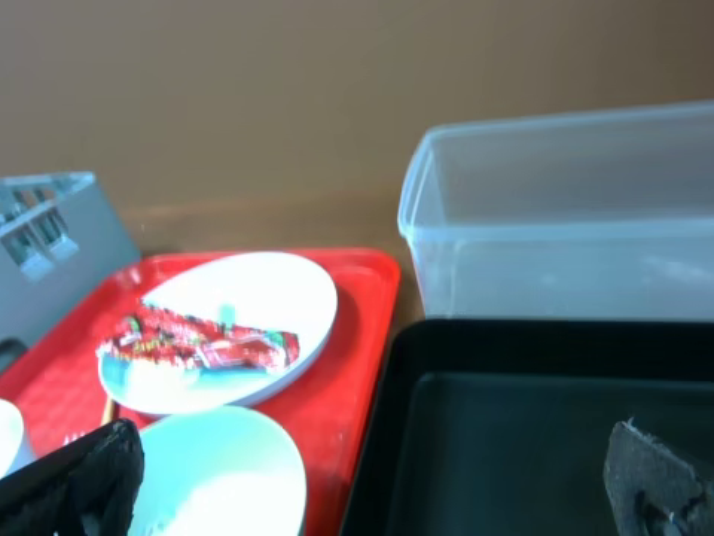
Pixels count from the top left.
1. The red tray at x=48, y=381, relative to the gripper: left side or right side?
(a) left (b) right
a
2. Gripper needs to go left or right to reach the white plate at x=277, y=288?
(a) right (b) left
b
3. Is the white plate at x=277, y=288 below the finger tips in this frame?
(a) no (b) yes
a
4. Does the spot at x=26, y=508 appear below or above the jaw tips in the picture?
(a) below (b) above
a
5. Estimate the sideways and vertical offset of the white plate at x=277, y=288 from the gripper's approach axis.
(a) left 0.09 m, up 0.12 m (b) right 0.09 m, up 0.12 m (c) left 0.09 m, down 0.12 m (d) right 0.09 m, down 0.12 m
c
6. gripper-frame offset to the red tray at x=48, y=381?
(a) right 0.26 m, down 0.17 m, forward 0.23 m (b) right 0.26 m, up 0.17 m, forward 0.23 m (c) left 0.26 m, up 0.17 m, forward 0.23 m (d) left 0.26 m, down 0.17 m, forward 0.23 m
d
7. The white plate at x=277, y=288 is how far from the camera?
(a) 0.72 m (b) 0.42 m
b
